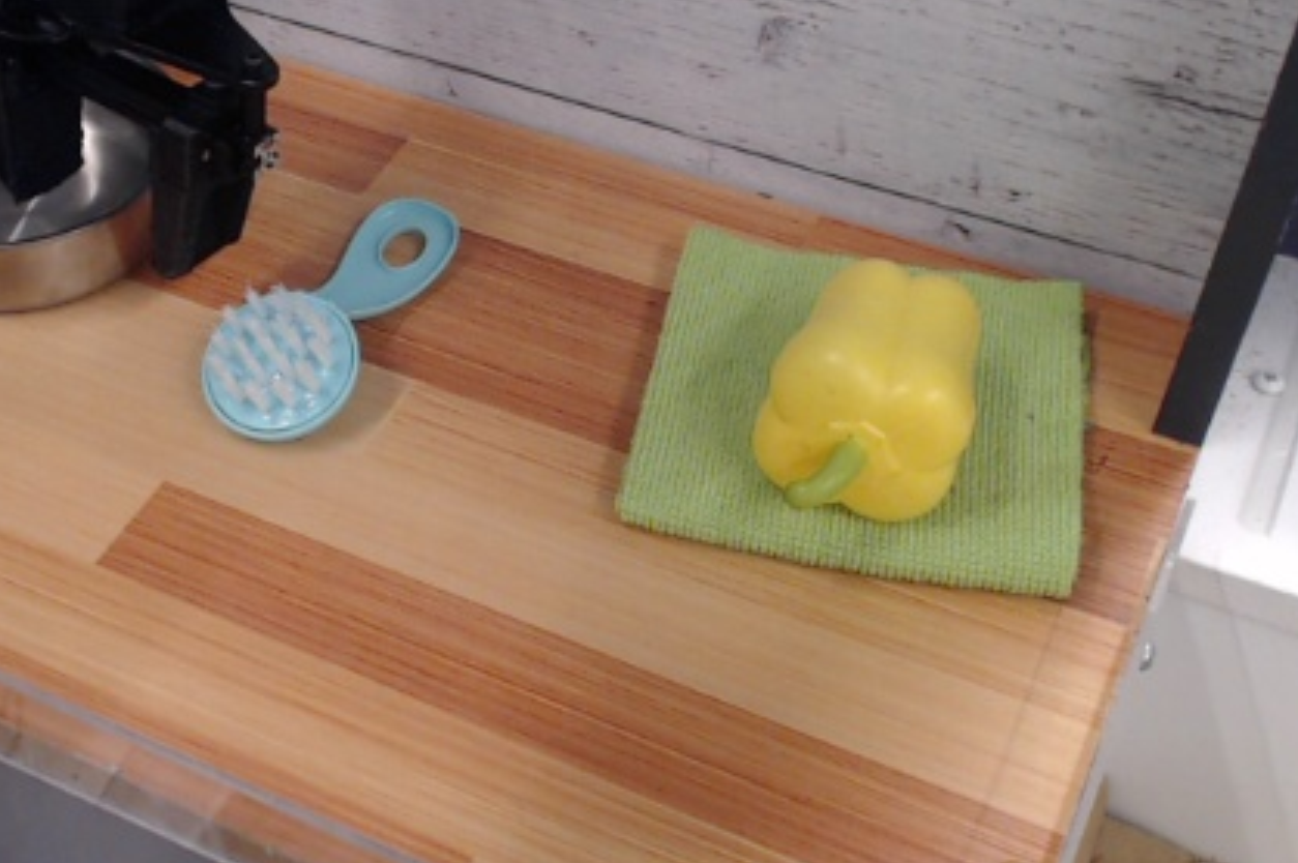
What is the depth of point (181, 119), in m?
0.45
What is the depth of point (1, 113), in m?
0.48
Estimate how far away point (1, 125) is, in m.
0.49
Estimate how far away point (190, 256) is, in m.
0.47
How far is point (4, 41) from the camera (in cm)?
47.3
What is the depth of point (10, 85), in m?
0.48
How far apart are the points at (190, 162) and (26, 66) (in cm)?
6.4
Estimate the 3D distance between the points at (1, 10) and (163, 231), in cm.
7.0
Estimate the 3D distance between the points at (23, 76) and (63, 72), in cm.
1.6
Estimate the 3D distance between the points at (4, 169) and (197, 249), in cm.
6.4
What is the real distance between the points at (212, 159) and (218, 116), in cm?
1.1
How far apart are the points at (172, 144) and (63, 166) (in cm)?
7.6
